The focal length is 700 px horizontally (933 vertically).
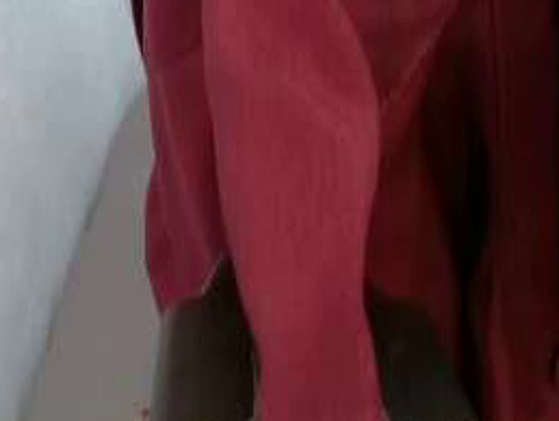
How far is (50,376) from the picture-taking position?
58.1 centimetres

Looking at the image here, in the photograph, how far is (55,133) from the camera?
0.629 m

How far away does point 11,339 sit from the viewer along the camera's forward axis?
56.3 cm

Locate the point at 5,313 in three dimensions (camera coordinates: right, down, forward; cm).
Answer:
(-22.6, 6.3, 55.9)

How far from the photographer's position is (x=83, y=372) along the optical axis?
57.6cm

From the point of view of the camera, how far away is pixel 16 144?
58.0 centimetres

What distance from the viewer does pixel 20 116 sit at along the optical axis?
587 mm

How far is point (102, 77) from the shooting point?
707mm

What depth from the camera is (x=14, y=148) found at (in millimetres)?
576

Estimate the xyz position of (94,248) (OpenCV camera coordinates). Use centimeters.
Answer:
(-17.5, 2.7, 65.1)

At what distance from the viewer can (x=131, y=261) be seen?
2.061ft

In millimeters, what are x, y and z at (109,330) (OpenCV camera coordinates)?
(-148, 78, 595)
